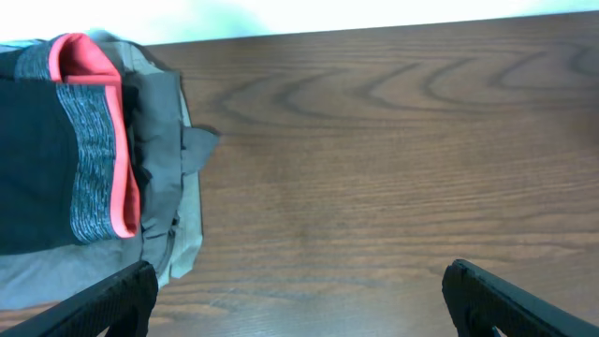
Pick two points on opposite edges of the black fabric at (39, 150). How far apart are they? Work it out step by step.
Physical size ≈ 15.0 cm
Edges: (39, 81), (39, 249)
Size in pixels = 249 − 81 = 168 px
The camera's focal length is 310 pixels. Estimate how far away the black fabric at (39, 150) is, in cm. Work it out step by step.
Depth = focal length × physical size ÷ size in pixels = 310 × 15.0 ÷ 168 = 27.7 cm
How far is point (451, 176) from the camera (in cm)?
39.7
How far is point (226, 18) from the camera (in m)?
0.39
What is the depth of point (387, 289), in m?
0.36
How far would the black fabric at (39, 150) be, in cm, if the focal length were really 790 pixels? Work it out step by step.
Depth = focal length × physical size ÷ size in pixels = 790 × 15.0 ÷ 168 = 70.5 cm
